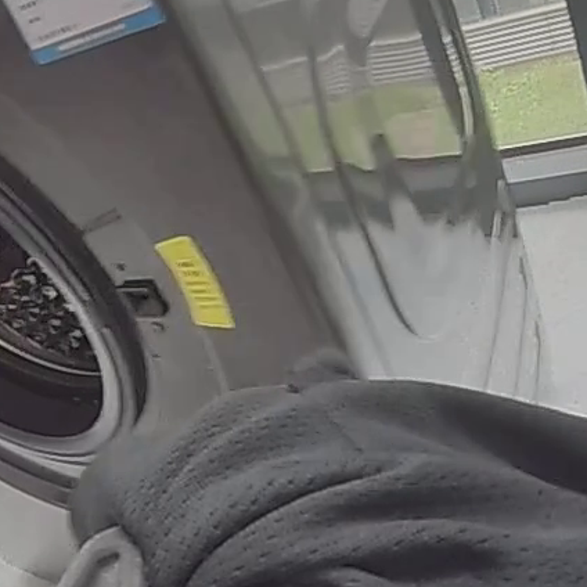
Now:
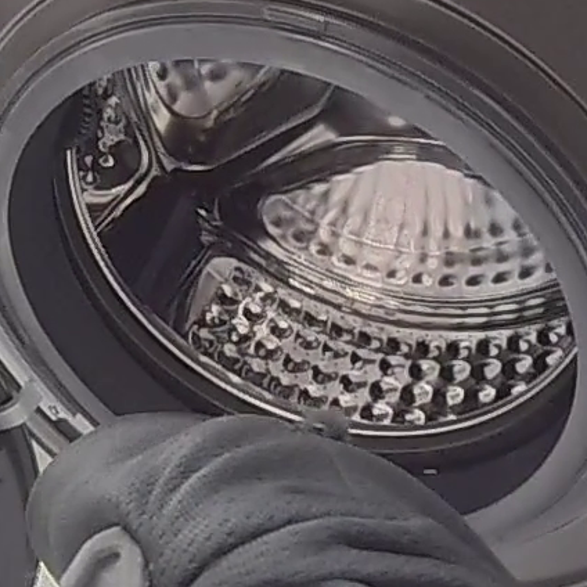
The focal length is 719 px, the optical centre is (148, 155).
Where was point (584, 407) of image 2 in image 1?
[107, 366]
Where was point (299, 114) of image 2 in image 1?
hidden
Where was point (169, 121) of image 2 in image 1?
out of view
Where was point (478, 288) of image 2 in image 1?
hidden
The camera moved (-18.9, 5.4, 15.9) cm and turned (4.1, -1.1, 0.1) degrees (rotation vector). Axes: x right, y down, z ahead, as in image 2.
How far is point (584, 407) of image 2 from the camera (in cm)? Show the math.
Match in image 1: (107, 366)
Lens distortion: too large to triangulate
Depth: about 24.9 cm
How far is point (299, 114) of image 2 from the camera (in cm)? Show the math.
Match in image 1: hidden, so can't triangulate
Depth: about 59.2 cm
